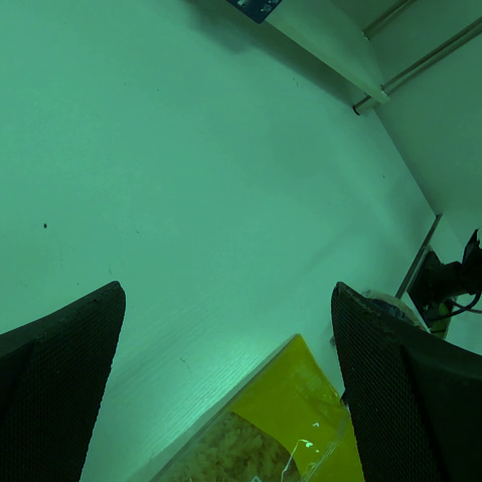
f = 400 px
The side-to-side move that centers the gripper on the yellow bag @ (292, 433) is 2 inches right.
